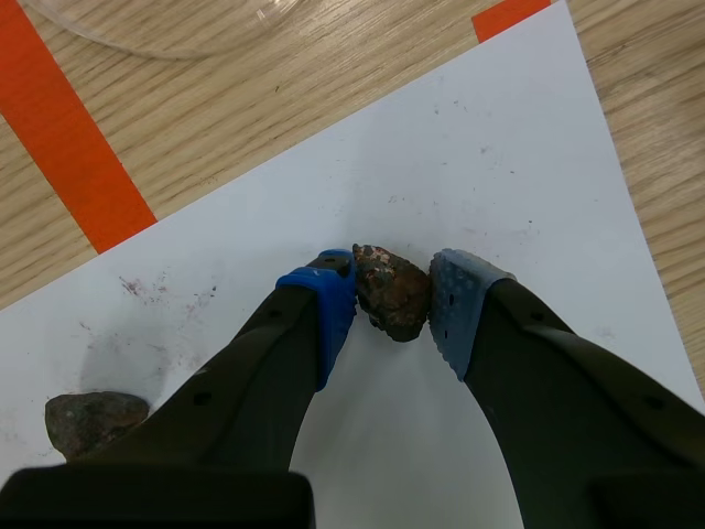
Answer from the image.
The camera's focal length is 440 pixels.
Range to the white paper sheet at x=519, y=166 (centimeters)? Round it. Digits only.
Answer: 12
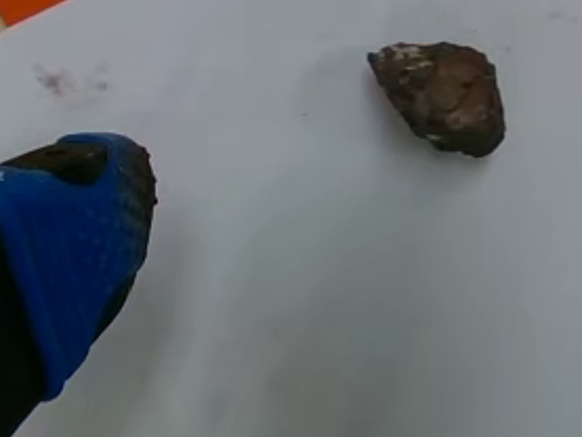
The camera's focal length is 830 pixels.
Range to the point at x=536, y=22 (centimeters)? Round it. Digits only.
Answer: 16
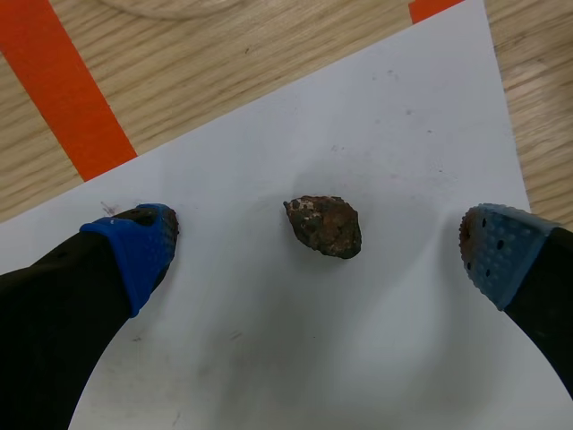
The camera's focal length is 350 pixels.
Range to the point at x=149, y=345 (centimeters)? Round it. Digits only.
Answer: 13
